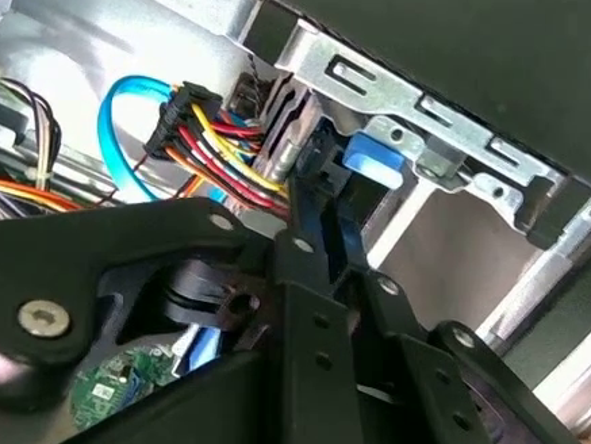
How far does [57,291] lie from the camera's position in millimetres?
74

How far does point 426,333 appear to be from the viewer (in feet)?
0.39

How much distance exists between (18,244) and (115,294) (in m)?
0.02

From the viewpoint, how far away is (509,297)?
16.4 centimetres

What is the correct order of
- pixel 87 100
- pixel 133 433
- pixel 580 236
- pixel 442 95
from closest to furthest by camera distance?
pixel 133 433
pixel 442 95
pixel 580 236
pixel 87 100

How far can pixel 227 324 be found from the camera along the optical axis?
0.11 meters

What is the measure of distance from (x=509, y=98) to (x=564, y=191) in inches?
1.39

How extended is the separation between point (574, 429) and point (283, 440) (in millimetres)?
456

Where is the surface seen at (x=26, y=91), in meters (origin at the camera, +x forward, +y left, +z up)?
(0.244, 0.125, 0.060)

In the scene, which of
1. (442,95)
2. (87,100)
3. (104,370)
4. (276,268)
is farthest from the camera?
(104,370)

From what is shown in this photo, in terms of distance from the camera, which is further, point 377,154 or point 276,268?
point 377,154

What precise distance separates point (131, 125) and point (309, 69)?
0.20m

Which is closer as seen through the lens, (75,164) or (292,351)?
(292,351)

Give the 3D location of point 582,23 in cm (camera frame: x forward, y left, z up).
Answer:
(12.3, -6.4, 4.4)

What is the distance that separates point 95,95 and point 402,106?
21.3 cm

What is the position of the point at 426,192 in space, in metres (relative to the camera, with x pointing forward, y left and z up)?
(0.160, -0.039, 0.008)

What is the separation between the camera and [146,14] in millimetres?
276

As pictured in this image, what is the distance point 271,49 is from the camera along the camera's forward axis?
0.13 metres

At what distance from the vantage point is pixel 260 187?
0.16 metres

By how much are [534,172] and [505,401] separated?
6.5 cm

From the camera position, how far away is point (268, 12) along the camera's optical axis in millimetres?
122

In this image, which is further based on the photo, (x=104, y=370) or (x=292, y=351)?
(x=104, y=370)

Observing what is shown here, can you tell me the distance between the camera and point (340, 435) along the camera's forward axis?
0.07m
